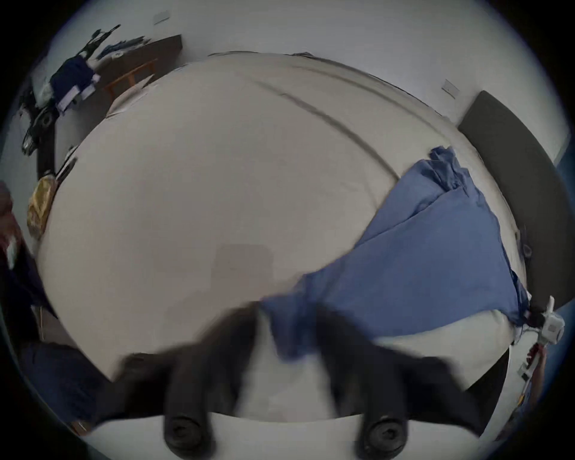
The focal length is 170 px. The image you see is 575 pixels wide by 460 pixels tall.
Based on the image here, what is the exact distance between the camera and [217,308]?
12.6 cm

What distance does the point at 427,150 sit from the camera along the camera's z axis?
300mm

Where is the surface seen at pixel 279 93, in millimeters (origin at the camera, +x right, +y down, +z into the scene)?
(-18, -308, 302)

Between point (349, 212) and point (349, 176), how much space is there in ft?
0.184

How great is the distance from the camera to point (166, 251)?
0.459ft

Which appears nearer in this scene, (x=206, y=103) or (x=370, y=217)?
(x=370, y=217)

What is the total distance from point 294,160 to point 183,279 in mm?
186

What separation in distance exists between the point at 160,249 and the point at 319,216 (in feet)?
0.551

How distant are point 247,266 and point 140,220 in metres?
0.141

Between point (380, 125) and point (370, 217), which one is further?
point (380, 125)

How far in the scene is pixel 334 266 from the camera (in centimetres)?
15.1

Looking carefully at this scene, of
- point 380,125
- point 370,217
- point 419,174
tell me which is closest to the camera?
point 370,217

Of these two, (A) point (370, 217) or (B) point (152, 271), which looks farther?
(A) point (370, 217)

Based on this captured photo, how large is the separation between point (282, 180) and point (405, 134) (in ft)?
1.190

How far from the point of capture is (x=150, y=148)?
19.7 cm

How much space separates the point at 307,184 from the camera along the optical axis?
0.191 m

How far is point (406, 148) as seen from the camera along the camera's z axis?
0.899 ft

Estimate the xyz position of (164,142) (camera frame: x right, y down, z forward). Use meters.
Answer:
(-0.200, -0.143, 0.204)

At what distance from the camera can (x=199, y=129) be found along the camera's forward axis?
0.725 feet

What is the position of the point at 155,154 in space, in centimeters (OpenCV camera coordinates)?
(-20.2, -11.6, 19.2)

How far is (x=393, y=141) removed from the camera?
275 millimetres

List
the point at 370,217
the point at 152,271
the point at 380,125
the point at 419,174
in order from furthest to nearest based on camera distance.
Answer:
the point at 380,125, the point at 419,174, the point at 370,217, the point at 152,271

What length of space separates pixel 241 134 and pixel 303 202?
14.8 centimetres
